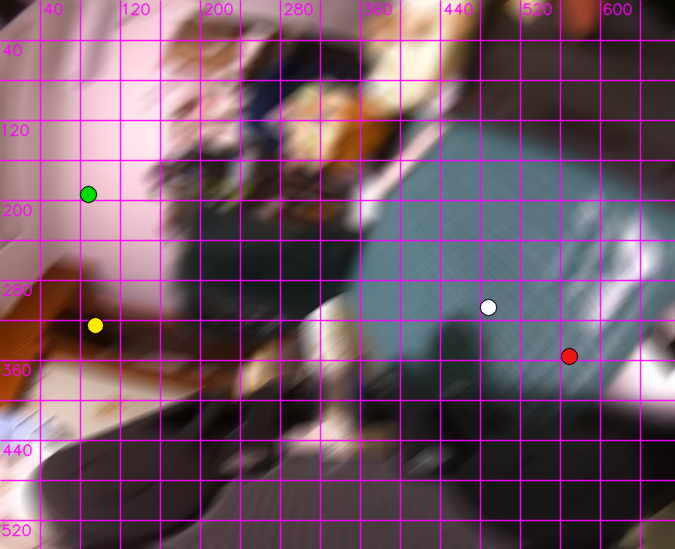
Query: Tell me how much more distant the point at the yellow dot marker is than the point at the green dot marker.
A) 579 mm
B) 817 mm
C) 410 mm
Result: C) 410 mm
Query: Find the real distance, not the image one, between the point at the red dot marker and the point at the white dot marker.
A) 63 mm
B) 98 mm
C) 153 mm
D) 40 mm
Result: A) 63 mm
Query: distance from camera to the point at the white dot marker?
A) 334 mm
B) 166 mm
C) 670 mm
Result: B) 166 mm
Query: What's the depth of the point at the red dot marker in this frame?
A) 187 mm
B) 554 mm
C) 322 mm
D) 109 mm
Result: D) 109 mm
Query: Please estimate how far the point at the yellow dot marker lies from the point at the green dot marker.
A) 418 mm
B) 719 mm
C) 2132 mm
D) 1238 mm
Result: D) 1238 mm
